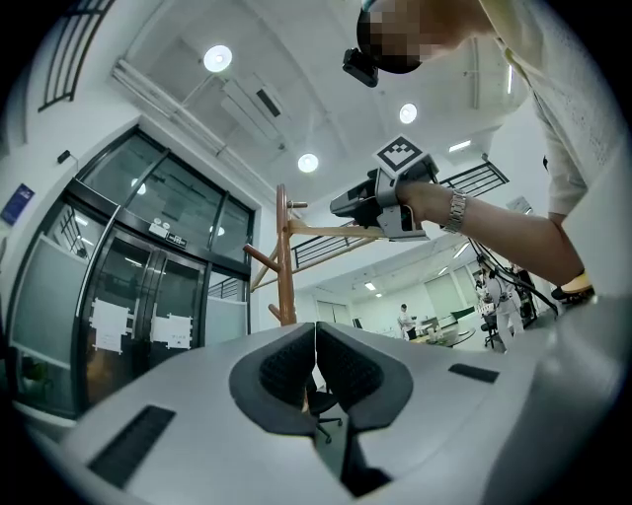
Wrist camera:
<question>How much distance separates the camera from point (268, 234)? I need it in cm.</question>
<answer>411.6 cm</answer>
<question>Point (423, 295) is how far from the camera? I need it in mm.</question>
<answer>6311 mm</answer>
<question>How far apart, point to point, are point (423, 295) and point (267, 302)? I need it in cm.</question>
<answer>731.5 cm</answer>
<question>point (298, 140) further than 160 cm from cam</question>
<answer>Yes</answer>
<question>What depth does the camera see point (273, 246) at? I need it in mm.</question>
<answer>4107 mm</answer>
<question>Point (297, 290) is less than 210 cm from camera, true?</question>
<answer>No</answer>
